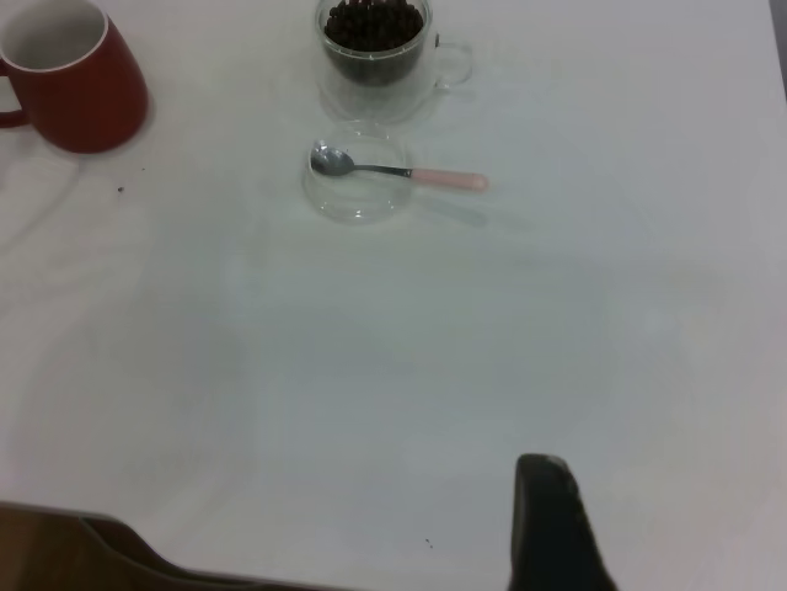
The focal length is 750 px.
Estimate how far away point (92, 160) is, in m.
0.58
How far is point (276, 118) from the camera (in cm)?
60.2
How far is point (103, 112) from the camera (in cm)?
55.7
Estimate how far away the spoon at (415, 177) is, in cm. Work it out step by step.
Real size ≈ 13.5 cm
Edge pixels: (310, 156), (482, 191)
Apparent size = √((482 − 310)² + (191 − 156)²) = 176 px
Distance = focal length × real size ÷ apparent size = 750 × 13.5 ÷ 176 = 57.5 cm
